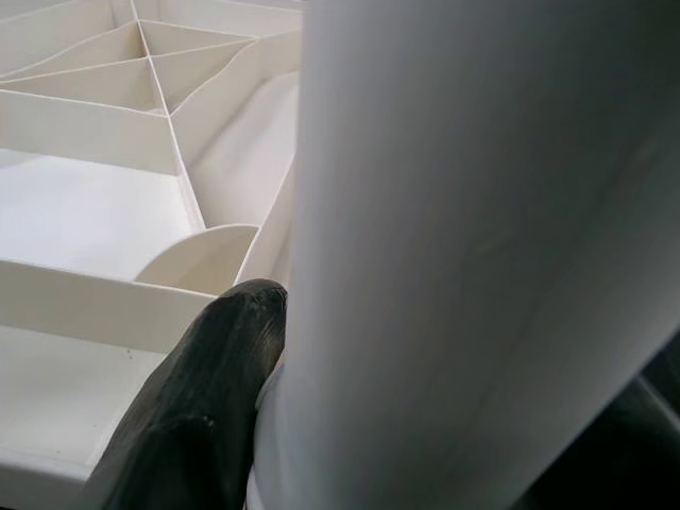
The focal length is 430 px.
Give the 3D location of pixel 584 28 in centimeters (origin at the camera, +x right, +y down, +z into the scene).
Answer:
(2.3, -2.1, 4.0)

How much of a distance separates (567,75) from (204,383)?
5.8 cm

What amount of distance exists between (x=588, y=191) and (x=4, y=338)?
0.591 feet

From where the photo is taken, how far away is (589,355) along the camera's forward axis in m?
0.06

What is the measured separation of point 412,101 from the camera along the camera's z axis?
4.8 cm

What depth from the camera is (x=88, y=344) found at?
15.0cm

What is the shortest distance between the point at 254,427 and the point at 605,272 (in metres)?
0.05

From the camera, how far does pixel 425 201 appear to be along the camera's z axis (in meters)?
0.05

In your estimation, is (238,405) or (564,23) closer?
(564,23)

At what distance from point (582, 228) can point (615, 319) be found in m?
0.02

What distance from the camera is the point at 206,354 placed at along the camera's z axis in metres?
0.06

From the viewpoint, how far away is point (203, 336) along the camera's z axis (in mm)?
68

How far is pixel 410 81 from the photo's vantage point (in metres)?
0.05

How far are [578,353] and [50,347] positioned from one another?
16.2 cm

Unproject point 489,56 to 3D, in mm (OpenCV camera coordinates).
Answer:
(15, -19, 43)

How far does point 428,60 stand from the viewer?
0.153 ft

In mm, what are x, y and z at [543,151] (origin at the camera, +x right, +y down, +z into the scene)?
(21, -10, 44)

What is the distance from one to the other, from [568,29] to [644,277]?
0.100ft

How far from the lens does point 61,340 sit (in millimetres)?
150
